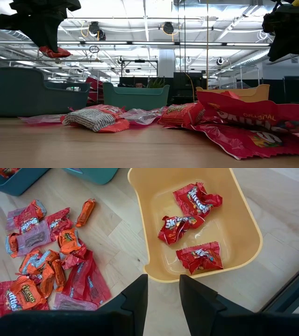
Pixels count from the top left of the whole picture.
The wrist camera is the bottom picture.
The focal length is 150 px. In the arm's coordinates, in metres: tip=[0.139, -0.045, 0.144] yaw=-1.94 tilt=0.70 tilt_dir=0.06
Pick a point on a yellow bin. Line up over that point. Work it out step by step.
Yellow bin: pixel (243, 219)
Spot straight below the gripper: (187, 287)
Offset right in the picture: about 0.080 m
Offset up in the picture: about 0.080 m
Picture right, in the arm's axes = (cos(yaw), sin(yaw)) = (cos(-1.94), sin(-1.94)) = (-0.361, -0.933)
Picture up, in the arm's axes = (-sin(yaw), cos(yaw)) = (0.933, -0.361)
Move = offset right * picture right + offset up * picture up = 0.080 * (-0.361, -0.933) + 0.080 * (0.933, -0.361) = (0.046, -0.104) m
Target = tip + move = (0.139, -0.045) + (0.046, -0.104) = (0.185, -0.149) m
Distance to move = sqrt(0.046^2 + (-0.104)^2) = 0.114 m
Lined up before moving (within 0.02 m)? 0.114 >= 0.02, so no
